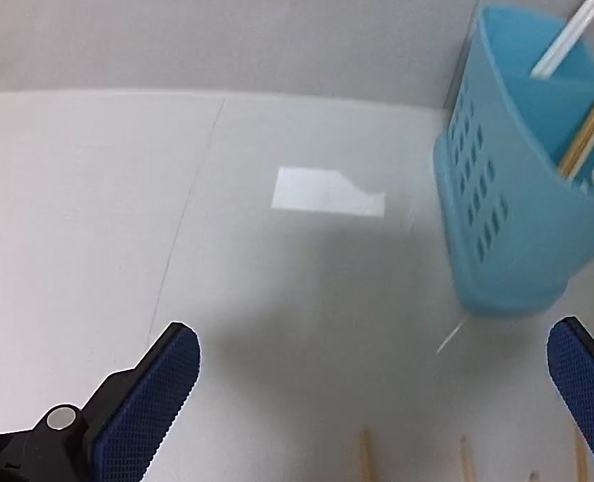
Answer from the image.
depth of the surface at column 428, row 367 Approximately 9.6 inches
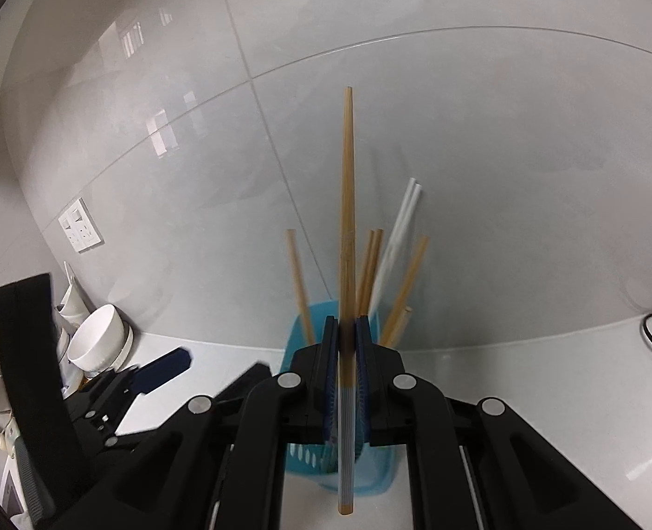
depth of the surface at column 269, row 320 Approximately 14.6 inches
